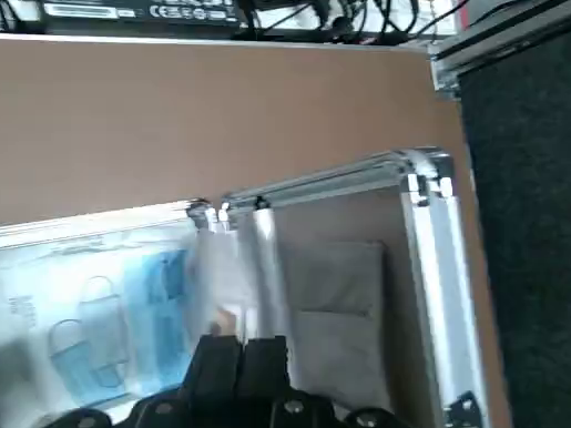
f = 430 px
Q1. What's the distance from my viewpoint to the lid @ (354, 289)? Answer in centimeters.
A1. Approx. 24.5 centimeters

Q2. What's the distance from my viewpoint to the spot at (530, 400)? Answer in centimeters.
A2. Approx. 64.9 centimeters

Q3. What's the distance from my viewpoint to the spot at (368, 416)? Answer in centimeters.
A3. Approx. 9.9 centimeters

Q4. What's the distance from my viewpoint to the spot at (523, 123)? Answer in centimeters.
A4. Approx. 62.8 centimeters

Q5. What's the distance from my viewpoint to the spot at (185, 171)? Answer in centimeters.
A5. Approx. 41.9 centimeters

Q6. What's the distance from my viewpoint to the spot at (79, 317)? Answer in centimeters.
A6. Approx. 27.0 centimeters

